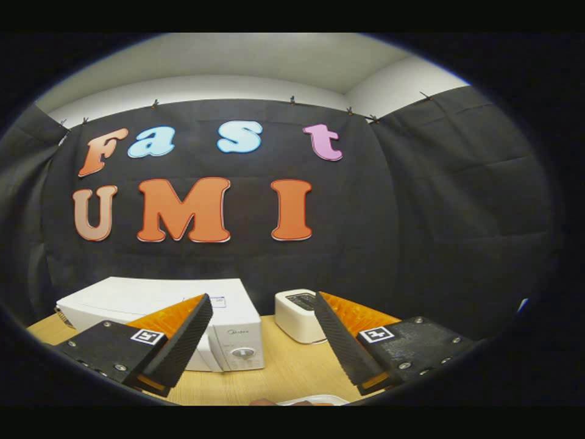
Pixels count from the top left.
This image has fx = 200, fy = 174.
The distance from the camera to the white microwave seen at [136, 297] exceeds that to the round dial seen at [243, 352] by 52 mm.
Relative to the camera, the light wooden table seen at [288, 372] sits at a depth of 320 mm.
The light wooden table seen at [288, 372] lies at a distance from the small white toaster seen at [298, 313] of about 174 mm.
